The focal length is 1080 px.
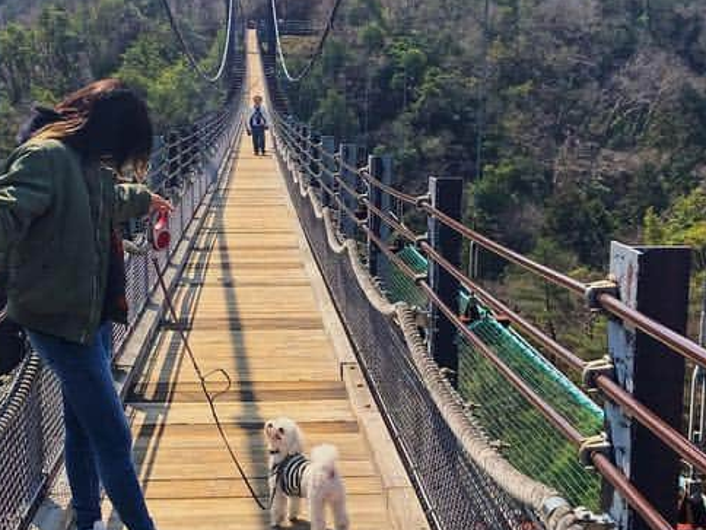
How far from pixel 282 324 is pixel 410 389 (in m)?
2.61

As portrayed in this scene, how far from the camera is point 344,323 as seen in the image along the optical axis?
5.55 meters

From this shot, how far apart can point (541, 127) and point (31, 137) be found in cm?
3313

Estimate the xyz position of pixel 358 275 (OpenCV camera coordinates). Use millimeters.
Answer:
(21, 44, 4654)

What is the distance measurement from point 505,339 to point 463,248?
4.36 ft

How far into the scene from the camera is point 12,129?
27716 mm

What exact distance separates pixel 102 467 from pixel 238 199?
10054 mm

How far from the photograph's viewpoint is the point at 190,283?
6.88 metres

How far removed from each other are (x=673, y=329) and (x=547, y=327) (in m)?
18.8

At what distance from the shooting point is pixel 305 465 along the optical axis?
2967 millimetres

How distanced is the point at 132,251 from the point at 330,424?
1.13m

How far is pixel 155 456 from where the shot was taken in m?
3.66

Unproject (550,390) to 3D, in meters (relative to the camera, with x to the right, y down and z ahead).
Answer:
(0.46, 0.29, 2.52)

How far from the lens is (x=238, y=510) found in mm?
3180

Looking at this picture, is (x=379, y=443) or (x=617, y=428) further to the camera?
(x=379, y=443)

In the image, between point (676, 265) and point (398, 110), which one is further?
point (398, 110)

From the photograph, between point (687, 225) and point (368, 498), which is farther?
point (687, 225)

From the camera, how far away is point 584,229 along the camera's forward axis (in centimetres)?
2752

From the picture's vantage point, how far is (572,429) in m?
1.83

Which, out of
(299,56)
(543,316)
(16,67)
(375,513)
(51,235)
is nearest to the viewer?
(51,235)

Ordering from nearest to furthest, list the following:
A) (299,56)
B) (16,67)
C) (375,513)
(375,513)
(16,67)
(299,56)

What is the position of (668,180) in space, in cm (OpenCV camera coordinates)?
(900, -241, 3103)

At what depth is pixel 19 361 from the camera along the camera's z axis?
294 cm
